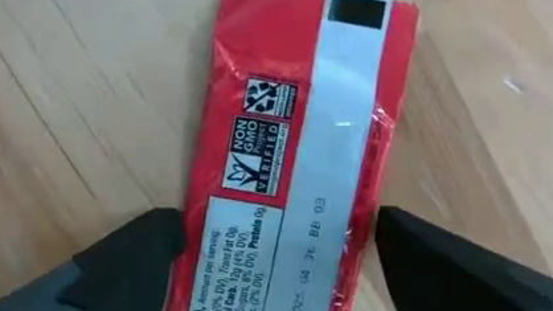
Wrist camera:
Under 2.6cm from my fingertips to the red packet at (314, 39)?
[a] Yes
[b] No
b
